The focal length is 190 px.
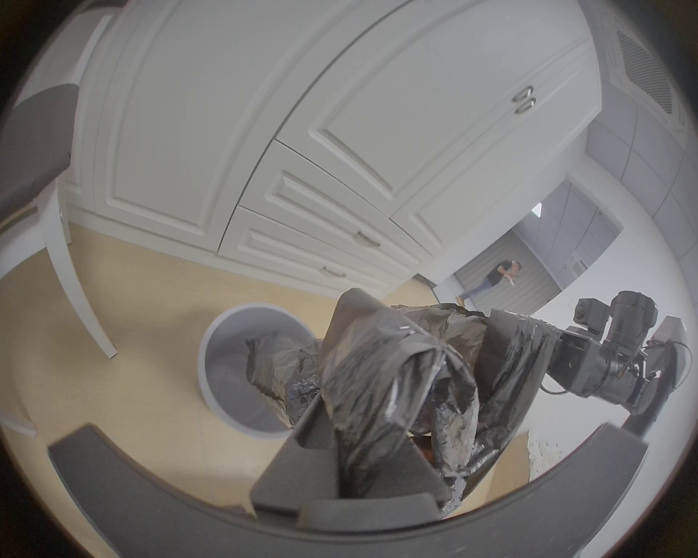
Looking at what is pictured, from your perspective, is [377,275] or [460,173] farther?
[377,275]

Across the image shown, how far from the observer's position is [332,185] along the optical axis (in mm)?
445

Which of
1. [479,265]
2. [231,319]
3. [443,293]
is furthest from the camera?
[479,265]

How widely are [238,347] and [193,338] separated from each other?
0.136 m

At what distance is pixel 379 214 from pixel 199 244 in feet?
1.782

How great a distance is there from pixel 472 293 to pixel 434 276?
1868mm

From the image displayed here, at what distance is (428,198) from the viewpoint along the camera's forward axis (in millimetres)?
553

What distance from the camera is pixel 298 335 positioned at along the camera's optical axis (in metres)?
0.381

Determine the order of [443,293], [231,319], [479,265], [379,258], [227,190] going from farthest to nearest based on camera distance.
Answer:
1. [479,265]
2. [443,293]
3. [379,258]
4. [227,190]
5. [231,319]

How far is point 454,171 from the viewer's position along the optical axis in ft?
1.588

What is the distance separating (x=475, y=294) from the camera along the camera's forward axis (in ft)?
11.349

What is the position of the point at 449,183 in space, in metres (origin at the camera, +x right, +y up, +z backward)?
(0.328, 0.308, -0.518)

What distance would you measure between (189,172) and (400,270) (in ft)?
2.707

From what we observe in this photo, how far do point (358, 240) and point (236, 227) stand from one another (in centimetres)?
37.7

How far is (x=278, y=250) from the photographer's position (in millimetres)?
566

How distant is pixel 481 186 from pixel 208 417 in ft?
3.481

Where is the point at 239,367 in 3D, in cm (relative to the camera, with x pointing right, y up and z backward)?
(-28.4, -23.1, -42.5)

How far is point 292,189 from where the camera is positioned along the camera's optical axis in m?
0.423

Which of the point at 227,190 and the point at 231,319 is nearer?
the point at 231,319

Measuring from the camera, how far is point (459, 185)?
0.532 m

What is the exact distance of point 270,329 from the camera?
384 mm

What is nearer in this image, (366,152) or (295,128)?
(295,128)

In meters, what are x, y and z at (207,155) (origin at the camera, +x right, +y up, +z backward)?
(-0.292, 0.260, -0.291)
